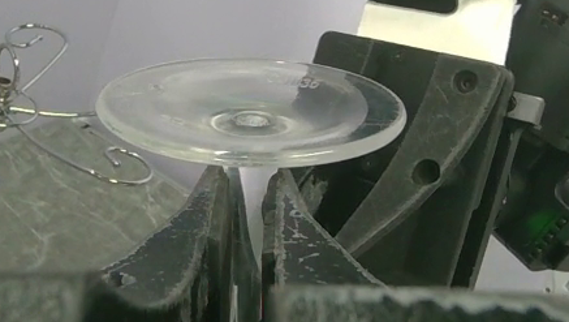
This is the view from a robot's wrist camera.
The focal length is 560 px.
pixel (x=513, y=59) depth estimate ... 25 cm
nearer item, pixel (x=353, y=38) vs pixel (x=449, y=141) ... pixel (x=449, y=141)
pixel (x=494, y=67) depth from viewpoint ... 18 cm
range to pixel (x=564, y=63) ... 24 cm
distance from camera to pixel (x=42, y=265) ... 72 cm
